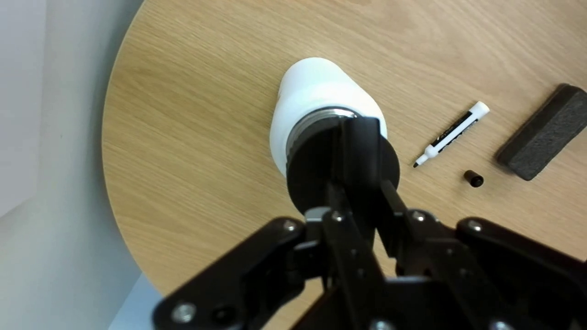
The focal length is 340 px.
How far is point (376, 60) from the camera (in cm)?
42.0
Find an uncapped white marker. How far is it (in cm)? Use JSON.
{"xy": [452, 134], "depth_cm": 44.7}
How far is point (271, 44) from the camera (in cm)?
41.0
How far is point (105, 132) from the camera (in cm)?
45.2
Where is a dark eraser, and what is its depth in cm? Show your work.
Position in the image: (543, 133)
Endpoints: (530, 116), (563, 147)
Size in the image = √((563 - 530)² + (147 - 116)²) = 45 px
Physical size ≈ 5.6 cm
Depth = focal length × physical size / size in the image = 340 × 5.6 / 45 = 42.3 cm
